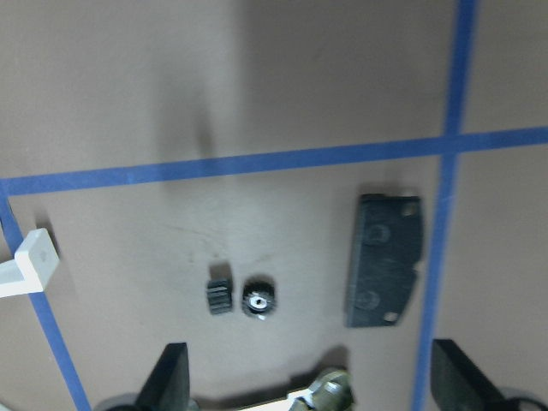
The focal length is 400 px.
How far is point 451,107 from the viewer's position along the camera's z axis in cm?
21.1

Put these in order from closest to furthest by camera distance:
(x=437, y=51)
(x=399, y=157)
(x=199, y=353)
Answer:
(x=437, y=51) → (x=399, y=157) → (x=199, y=353)

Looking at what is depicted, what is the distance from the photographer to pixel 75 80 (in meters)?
0.190

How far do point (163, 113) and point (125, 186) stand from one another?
4.6 centimetres

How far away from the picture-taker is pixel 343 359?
0.285 metres

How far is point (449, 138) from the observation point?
0.219 meters

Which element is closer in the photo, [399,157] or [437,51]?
[437,51]

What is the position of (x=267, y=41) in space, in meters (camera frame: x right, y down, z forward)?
(-0.006, -0.078, 0.190)

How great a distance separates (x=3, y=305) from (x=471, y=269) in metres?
0.292

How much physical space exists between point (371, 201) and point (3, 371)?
0.262m

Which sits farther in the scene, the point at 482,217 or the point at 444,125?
the point at 482,217

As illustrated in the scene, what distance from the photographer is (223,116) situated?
0.671 feet

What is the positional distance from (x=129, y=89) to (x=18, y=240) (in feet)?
0.359

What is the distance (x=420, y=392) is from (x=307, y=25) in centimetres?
27.1

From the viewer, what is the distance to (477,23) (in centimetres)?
19.3

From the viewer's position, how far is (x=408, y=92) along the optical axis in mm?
206

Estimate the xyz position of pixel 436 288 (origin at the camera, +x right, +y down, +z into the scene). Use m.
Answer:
(0.102, 0.055, 0.263)

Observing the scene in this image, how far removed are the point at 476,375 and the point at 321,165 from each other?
13.3cm

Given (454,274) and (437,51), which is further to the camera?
(454,274)

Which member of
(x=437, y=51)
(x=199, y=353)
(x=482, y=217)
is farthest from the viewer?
(x=199, y=353)

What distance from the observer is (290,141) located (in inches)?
8.41

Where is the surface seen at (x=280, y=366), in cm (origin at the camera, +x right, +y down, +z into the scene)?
(-0.1, 11.4, 28.3)

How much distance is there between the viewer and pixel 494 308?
0.276 m
